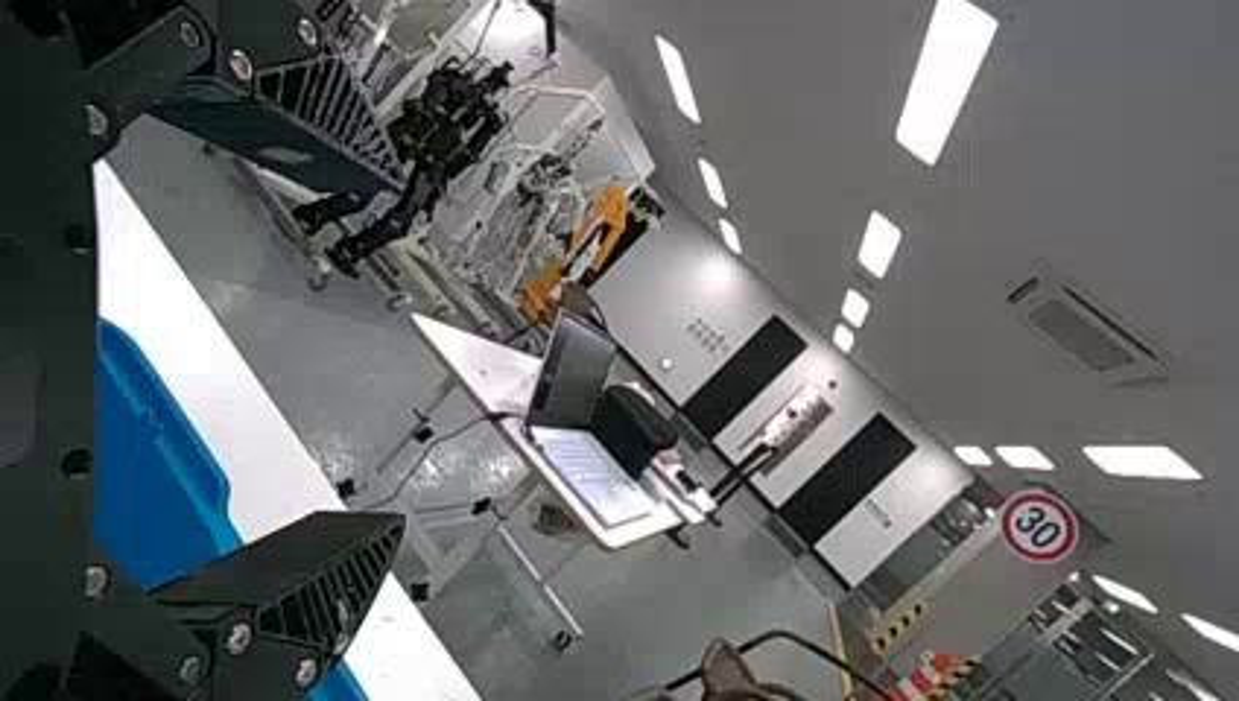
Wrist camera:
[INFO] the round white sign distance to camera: 13.6 feet
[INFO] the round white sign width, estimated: 1.5 feet
